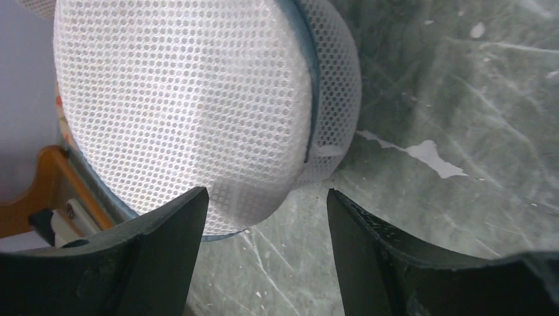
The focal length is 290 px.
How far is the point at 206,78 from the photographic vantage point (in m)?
0.13

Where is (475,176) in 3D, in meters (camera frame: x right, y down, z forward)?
(0.126, 0.011, 0.181)

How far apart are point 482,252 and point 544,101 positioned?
9.8cm

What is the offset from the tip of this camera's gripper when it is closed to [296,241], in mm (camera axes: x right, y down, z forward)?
(23, 57, 111)

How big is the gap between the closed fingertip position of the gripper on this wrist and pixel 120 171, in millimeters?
88

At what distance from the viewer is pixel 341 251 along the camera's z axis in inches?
4.48

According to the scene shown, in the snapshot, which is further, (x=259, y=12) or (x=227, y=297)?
(x=227, y=297)

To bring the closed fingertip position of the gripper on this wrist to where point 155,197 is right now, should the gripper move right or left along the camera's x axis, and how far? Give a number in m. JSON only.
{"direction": "left", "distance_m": 0.065}

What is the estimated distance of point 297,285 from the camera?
26.5cm

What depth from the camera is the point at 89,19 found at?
5.52 inches

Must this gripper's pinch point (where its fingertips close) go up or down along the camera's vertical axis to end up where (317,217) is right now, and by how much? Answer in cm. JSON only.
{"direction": "down", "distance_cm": 3.3}

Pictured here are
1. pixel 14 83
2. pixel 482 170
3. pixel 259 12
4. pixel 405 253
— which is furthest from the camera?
pixel 14 83

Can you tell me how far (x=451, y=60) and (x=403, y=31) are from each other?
3.7 centimetres

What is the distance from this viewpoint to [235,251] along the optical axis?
1.001ft

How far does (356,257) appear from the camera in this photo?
0.09 m

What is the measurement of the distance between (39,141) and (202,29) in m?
0.56

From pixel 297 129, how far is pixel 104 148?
117 mm

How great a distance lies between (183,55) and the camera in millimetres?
134

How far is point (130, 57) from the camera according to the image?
0.468 ft

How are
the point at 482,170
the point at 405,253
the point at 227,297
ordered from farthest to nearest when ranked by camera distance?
the point at 227,297, the point at 482,170, the point at 405,253

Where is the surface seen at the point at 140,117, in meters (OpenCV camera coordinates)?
(-0.074, -0.023, 0.151)

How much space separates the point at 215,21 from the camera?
12.4cm

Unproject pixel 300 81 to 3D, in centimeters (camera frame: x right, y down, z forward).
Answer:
(0.9, -3.2, 11.9)

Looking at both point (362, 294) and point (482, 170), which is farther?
point (482, 170)

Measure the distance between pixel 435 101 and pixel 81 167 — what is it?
1.724 ft

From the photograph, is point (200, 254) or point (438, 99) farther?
point (200, 254)

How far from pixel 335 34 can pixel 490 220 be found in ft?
0.49
